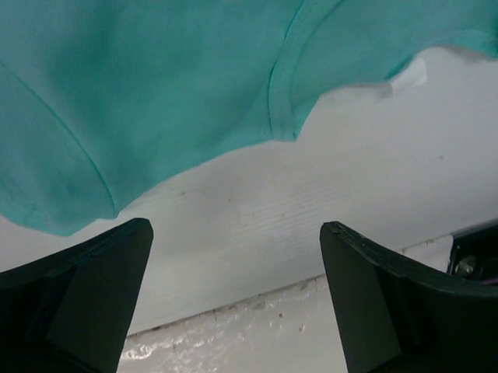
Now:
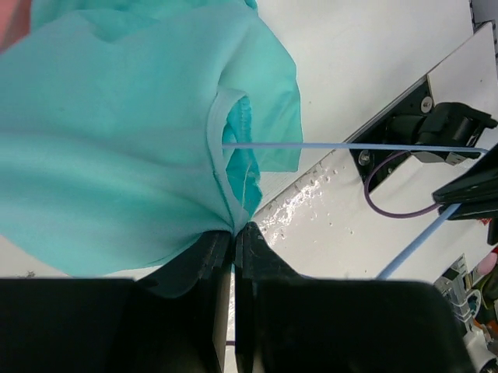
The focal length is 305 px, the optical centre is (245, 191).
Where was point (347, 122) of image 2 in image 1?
[471, 207]
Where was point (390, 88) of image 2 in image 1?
out of view
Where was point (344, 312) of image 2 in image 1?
on the gripper
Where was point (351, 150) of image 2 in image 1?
[453, 249]
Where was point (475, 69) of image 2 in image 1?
out of view
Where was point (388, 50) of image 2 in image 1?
out of view
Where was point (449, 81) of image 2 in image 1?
out of view
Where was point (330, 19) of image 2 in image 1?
out of view
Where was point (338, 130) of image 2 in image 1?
[454, 214]
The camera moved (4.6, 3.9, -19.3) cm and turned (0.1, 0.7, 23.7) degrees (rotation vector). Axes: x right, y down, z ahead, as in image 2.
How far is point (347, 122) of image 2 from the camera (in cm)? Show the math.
Same point in image 1: (471, 207)
Lens distortion: small
Corrected for the turn = (471, 207) rotated by (-0.1, -0.7, -23.7) degrees = (453, 117)
Shift in x = 453 - 347 = 106 px
Pixels from centre = 453 - 245 = 208 px
Depth = (focal length * move right - pixels from centre * move ahead) / shift = (305 * 4.6 - 208 * (-19.3)) / 106 = (1403 - (-4014.4)) / 106 = 5417.4 / 106 = 51.1 cm
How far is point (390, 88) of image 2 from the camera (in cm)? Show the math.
Same point in image 1: out of view, so can't triangulate
Depth by eye ≈ 52.2 cm
